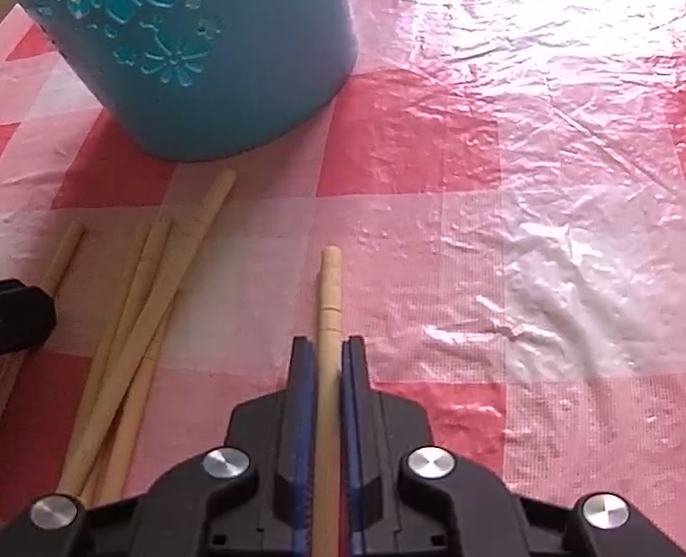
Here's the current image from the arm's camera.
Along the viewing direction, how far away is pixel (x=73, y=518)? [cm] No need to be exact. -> 7 cm
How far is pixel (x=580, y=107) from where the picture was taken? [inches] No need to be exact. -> 6 in
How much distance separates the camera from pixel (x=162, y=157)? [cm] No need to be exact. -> 19 cm
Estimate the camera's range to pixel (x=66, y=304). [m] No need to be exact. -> 0.17 m
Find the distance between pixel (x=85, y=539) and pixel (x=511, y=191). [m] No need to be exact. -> 0.13 m
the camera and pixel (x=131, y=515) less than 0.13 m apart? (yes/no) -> Yes
